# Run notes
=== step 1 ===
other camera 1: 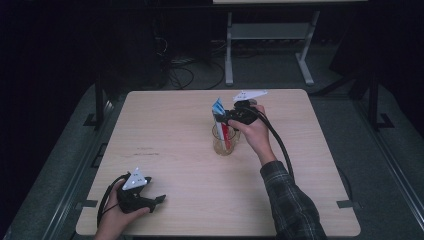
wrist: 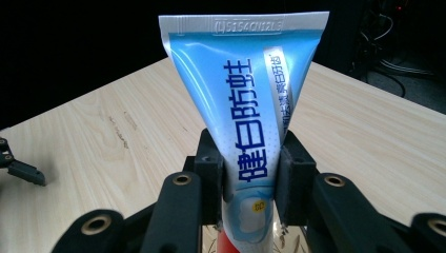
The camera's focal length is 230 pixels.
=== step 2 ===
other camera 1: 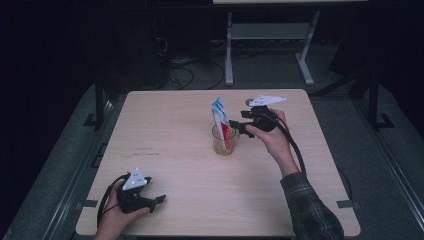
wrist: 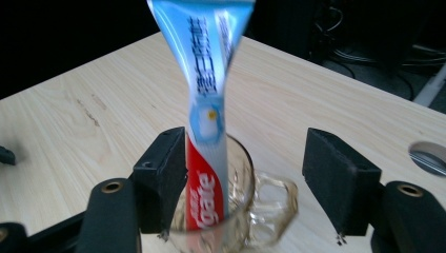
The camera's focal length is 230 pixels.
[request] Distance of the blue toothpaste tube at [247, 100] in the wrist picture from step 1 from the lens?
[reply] Around 0.084m
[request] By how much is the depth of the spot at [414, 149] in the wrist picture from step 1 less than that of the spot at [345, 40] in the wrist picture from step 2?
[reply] 1.297m
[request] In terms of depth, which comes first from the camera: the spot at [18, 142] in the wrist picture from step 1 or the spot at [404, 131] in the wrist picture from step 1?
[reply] The spot at [404, 131] in the wrist picture from step 1
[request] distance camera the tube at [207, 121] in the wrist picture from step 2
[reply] Around 0.128m
